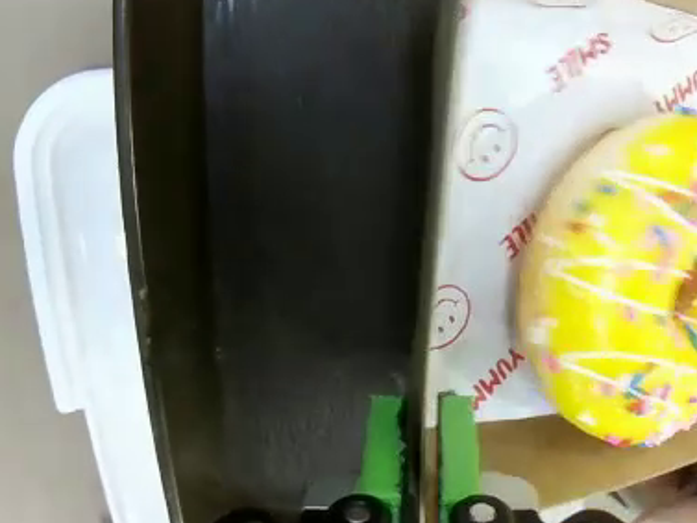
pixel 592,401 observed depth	155 millimeters.
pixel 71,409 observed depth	344 millimeters.
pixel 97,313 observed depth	352 millimeters.
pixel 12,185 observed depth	328 millimeters.
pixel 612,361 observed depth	150 millimeters.
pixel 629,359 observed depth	150 millimeters.
